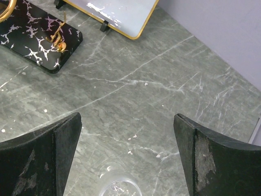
Could you estimate how far the spot at pixel column 20, row 48 is from the camera?
[1] 22.4 cm [2] 39.3 cm [3] 68.8 cm [4] 12.8 cm
2
Is the spot at pixel column 28, row 58 in excess of 50 cm from the lens?
[1] No [2] Yes
1
Please compute the straight-line distance between the spot at pixel column 116, row 152 and the spot at pixel column 149, row 32.
[1] 36.8 cm [2] 11.2 cm [3] 20.3 cm [4] 66.7 cm
1
Can you tell how far the spot at pixel column 15, row 110 is from the camera?
[1] 20.6 cm [2] 37.0 cm
2
What depth would a depth sensor at the camera report for the spot at pixel column 92, row 89?
[1] 42.0 cm [2] 60.0 cm [3] 29.4 cm
1
Could you estimate how far the spot at pixel column 149, row 32 is from the camera?
[1] 17.8 cm [2] 30.0 cm [3] 50.4 cm
3
How far from the camera would you say the spot at pixel column 116, row 152 is?
[1] 62.9 cm [2] 101.9 cm [3] 24.0 cm [4] 38.9 cm
4
If I drew a straight line from the spot at pixel column 20, row 48 to the spot at pixel column 110, row 153, how long would it be?
[1] 34.2 cm [2] 52.3 cm
1
